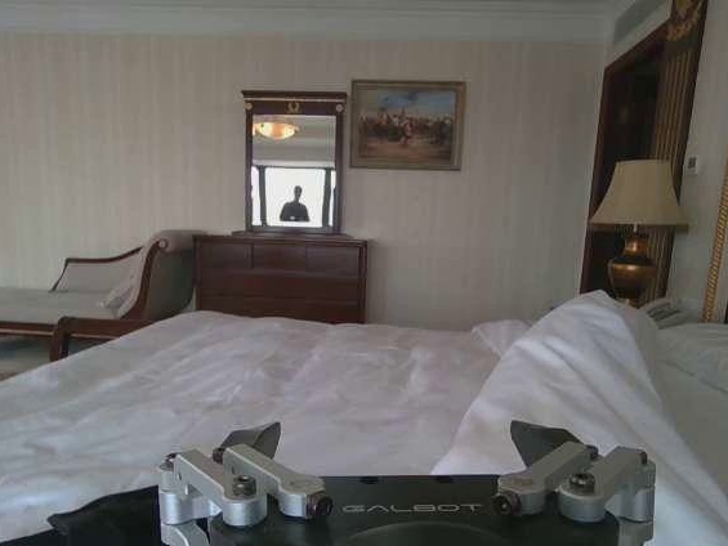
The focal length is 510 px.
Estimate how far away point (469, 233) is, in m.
3.719
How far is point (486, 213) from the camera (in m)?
3.688
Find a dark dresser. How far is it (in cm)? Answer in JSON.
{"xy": [303, 277], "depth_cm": 334.6}
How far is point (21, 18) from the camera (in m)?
3.611
